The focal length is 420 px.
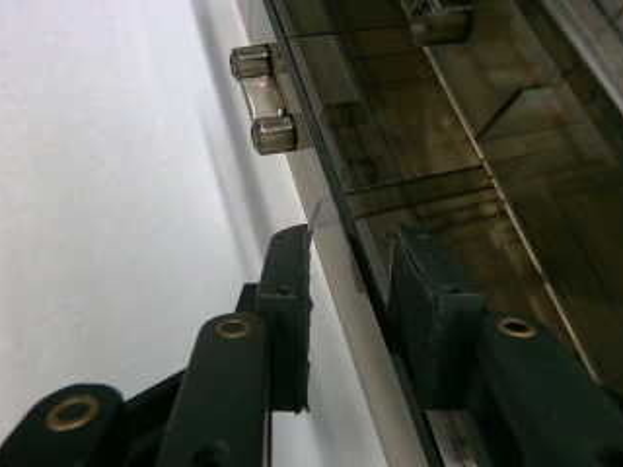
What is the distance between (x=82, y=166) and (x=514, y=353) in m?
0.157

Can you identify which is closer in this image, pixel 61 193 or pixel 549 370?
pixel 549 370

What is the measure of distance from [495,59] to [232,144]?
0.115 meters

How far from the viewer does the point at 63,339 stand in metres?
0.135

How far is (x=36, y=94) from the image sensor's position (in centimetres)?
16.7

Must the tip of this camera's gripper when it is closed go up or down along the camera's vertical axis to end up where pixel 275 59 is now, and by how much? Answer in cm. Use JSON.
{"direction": "up", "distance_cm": 4.9}

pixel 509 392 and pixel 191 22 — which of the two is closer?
pixel 509 392

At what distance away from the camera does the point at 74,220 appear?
0.150 meters

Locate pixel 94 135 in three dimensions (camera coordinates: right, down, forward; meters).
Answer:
(-0.084, -0.038, 0.164)

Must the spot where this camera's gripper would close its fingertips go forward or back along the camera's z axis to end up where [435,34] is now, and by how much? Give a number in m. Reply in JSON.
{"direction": "back", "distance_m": 0.033}

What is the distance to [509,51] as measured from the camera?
0.077 metres

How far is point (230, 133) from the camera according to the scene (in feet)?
0.570

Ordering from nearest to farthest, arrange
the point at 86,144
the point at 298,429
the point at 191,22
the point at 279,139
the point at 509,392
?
1. the point at 509,392
2. the point at 279,139
3. the point at 298,429
4. the point at 86,144
5. the point at 191,22

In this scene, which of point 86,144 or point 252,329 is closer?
point 252,329

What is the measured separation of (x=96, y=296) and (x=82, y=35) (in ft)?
0.382

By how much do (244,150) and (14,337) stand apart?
3.99 inches

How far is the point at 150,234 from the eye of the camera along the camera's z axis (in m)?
0.153

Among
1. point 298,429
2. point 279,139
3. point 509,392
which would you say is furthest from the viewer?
point 298,429

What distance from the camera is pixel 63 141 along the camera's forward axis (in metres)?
0.161

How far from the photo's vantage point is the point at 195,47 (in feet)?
0.616

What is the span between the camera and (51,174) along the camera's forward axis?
156 mm

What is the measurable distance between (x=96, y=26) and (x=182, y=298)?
0.129 metres

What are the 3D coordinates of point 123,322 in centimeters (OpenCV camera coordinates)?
(-6.2, 2.9, 14.0)

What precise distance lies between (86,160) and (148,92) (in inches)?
1.53

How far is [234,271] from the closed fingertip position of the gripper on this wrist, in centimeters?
5.5

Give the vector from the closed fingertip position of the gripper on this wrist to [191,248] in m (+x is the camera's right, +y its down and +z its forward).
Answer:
(-0.053, -0.001, 0.040)

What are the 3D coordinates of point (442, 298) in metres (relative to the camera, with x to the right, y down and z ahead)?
(0.021, 0.010, 0.068)
